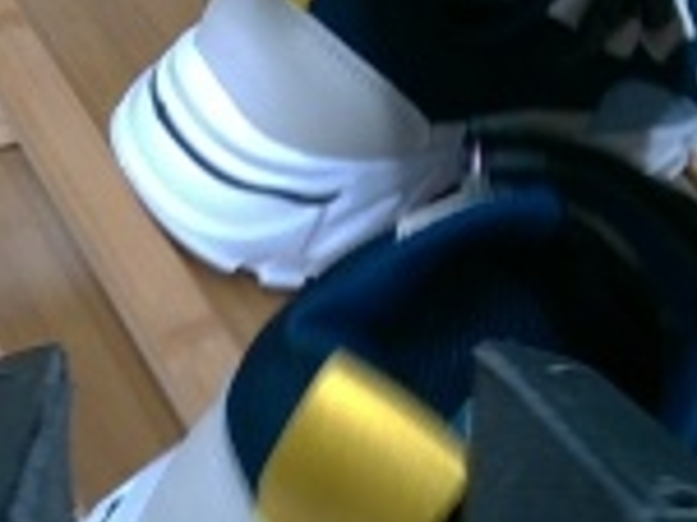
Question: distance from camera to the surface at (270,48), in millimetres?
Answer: That's 245 mm.

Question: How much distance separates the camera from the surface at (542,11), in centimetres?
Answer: The depth is 26.2 cm.

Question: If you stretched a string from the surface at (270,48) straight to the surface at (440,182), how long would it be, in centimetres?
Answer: About 6.2 cm apart.

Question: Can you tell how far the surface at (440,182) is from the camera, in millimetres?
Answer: Maybe 278 mm.

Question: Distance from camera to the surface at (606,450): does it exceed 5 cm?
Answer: yes

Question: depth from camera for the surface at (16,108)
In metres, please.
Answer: I'd say 0.285 m.

